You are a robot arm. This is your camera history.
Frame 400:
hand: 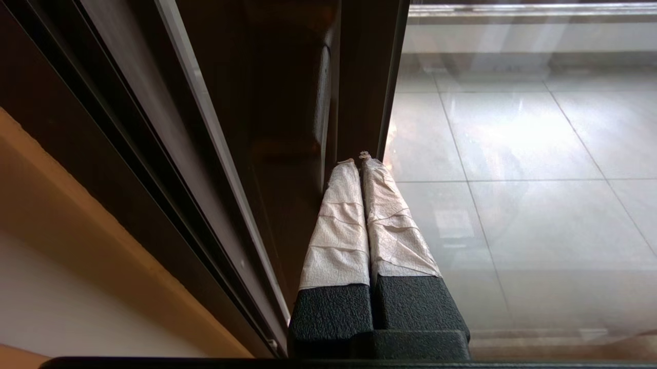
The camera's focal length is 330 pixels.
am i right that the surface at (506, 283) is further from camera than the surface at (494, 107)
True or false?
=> False.
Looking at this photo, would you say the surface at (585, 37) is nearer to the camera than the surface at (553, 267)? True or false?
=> False.
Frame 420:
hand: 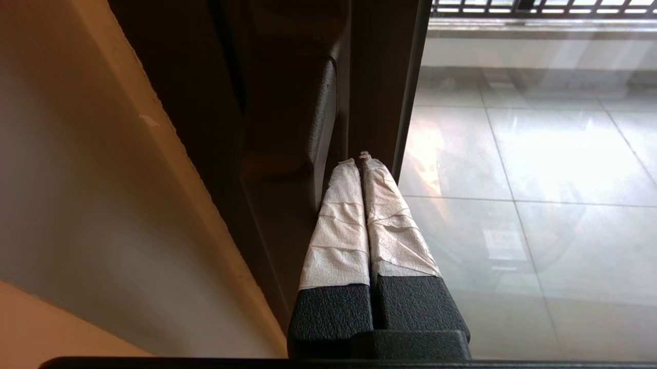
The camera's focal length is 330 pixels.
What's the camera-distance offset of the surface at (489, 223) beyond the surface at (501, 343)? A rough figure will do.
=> 0.3 metres.
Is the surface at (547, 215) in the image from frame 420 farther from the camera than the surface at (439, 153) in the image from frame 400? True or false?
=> False.
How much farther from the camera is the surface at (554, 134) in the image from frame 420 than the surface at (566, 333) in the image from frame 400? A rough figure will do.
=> 0.5 metres.
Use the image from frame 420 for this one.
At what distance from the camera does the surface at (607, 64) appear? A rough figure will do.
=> 1.7 metres.
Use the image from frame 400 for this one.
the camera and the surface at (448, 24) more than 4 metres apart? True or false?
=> False.
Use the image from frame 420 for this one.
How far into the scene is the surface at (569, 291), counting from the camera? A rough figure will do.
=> 1.2 metres.
